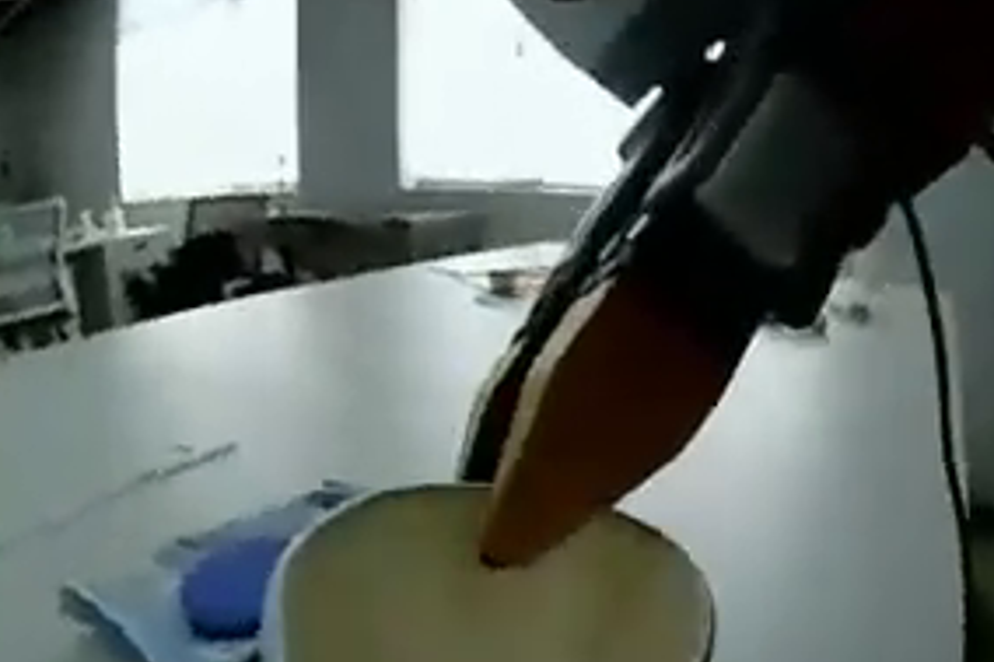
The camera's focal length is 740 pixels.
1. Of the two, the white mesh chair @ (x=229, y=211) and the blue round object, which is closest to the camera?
The blue round object
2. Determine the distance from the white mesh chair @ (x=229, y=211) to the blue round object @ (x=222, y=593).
About 2.836 m
